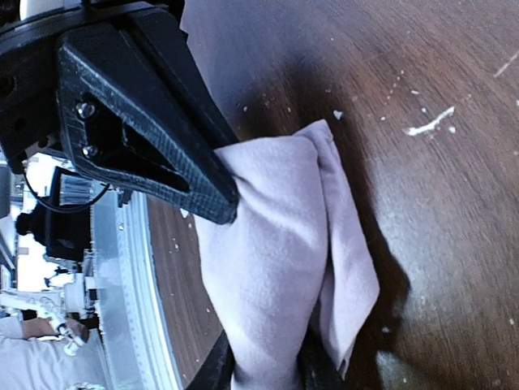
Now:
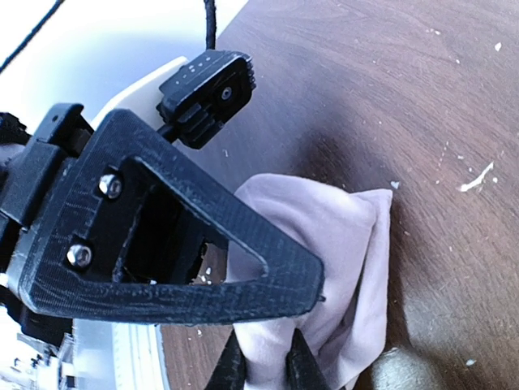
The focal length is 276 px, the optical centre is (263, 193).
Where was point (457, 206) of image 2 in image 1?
[400, 153]
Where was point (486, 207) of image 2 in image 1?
[435, 162]
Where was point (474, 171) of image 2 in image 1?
[428, 112]
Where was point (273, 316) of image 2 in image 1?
moved
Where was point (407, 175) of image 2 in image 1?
[351, 105]
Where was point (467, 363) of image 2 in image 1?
[382, 330]
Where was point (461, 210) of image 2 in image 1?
[404, 159]
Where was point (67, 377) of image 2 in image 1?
[90, 290]
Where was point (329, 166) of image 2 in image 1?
[278, 86]
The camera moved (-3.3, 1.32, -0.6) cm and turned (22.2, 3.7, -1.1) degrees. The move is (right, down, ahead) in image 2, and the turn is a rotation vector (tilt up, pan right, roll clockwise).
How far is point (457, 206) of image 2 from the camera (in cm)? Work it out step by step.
Same point in image 1: (400, 153)
Lens distortion: too large to triangulate
Depth ≈ 8.0 cm
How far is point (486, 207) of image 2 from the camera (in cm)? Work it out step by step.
Same point in image 1: (435, 162)
Lens distortion: too large to triangulate
Depth ≈ 7.2 cm
